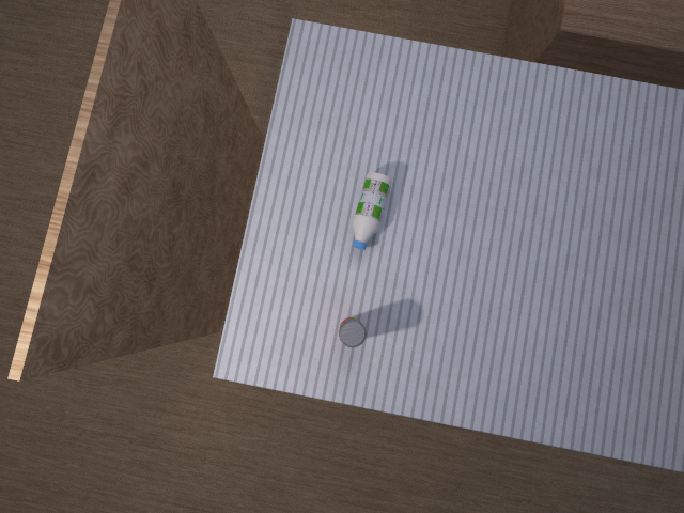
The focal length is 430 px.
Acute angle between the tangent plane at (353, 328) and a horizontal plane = 1 deg
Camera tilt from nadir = 6 deg
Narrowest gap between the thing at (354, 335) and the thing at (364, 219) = 14.9 centimeters
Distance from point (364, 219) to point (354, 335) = 25.0 centimeters
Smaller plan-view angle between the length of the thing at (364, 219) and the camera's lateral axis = 73 deg
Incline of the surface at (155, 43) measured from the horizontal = 90 deg
